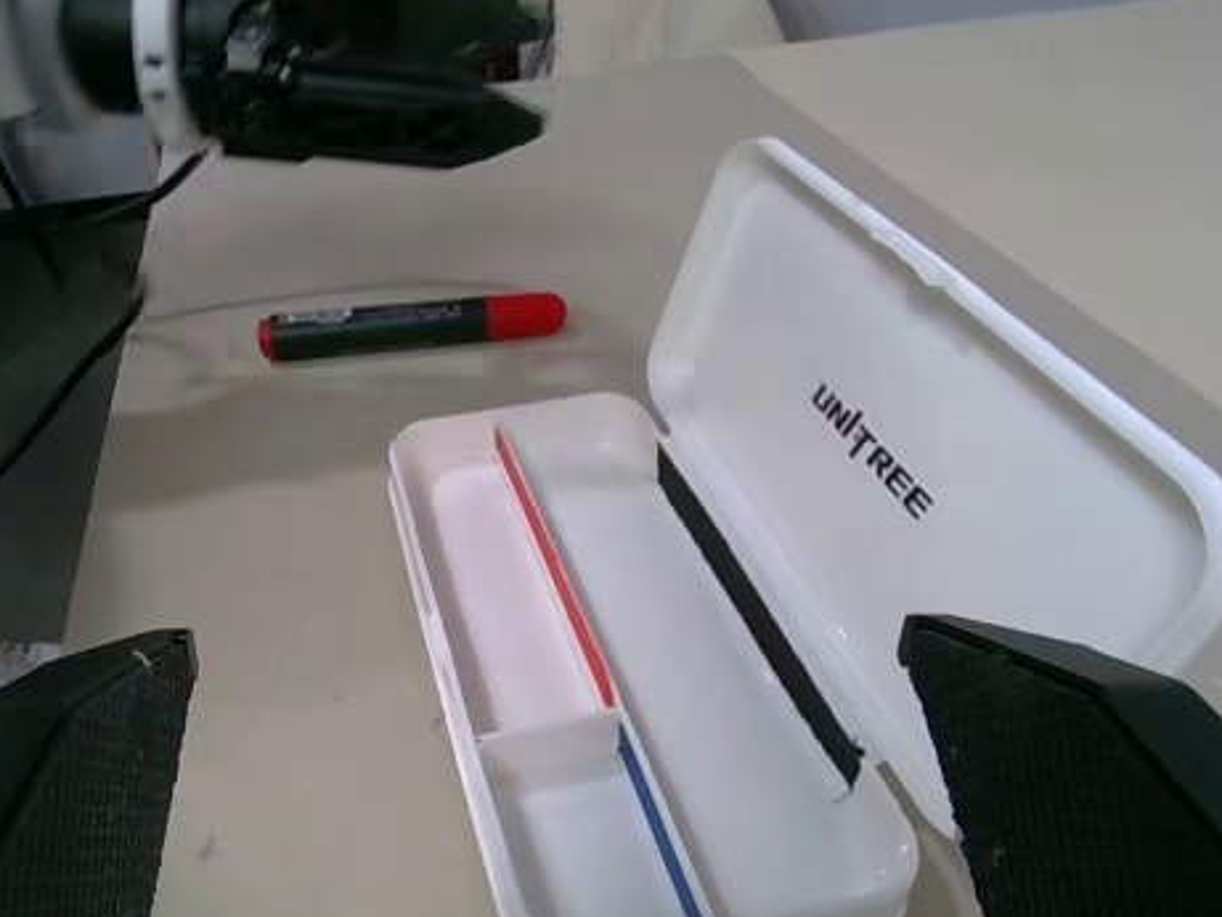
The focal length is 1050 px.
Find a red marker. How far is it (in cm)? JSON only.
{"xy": [486, 319], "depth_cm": 40.1}
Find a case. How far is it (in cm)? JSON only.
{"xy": [661, 616], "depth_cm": 28.5}
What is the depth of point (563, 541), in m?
0.314
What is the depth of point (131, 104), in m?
0.299
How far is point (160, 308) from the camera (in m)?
0.470
